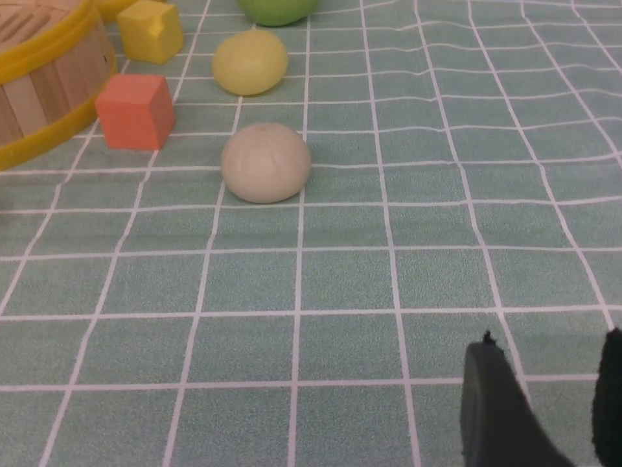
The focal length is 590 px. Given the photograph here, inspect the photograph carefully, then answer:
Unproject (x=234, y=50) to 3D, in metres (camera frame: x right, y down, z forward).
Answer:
(-0.054, -0.129, 0.419)

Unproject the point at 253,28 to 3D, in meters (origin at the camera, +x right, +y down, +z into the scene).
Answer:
(-0.050, -0.180, 0.521)

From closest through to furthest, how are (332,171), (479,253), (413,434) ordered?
(413,434) < (479,253) < (332,171)

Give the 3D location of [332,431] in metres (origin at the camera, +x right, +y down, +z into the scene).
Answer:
(0.008, 0.076, 0.226)

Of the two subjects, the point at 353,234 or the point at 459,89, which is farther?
the point at 459,89

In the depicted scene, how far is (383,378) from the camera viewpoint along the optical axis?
0.238 meters

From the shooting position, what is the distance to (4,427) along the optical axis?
0.810 ft

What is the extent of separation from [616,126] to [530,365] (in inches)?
8.16

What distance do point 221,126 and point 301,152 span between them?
0.098 meters

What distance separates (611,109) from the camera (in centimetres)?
38.7

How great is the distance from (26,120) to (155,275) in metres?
0.147

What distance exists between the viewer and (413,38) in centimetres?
47.0

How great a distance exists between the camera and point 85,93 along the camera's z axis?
1.329 ft

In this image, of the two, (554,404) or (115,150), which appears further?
(115,150)

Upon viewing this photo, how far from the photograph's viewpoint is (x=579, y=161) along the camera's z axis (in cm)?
34.3

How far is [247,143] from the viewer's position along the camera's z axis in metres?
0.330

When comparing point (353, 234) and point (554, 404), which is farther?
point (353, 234)

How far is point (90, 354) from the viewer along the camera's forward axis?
0.274m

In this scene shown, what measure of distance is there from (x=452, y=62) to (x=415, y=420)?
0.297 meters

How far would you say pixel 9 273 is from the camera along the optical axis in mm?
315

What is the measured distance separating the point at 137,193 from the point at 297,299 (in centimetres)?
14.4

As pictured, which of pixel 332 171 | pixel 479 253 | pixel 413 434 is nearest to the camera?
pixel 413 434

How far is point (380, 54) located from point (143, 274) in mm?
259
